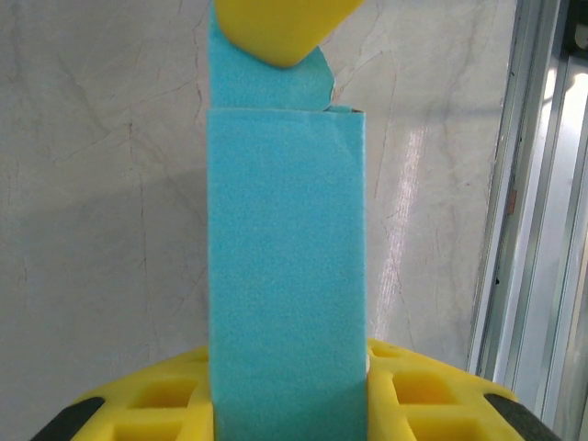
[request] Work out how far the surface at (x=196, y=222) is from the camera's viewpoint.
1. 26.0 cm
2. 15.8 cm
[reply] 1
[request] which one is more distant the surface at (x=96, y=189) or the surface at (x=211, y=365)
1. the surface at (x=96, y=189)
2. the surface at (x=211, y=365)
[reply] 1
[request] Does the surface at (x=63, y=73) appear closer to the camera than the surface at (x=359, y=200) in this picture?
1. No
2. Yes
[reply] 1
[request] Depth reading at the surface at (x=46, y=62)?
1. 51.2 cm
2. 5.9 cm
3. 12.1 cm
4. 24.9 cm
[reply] 4
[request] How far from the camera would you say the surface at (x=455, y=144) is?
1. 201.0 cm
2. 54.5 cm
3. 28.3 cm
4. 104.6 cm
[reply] 3
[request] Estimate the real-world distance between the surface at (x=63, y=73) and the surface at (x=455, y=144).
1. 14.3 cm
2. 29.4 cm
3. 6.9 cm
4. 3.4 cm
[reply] 2
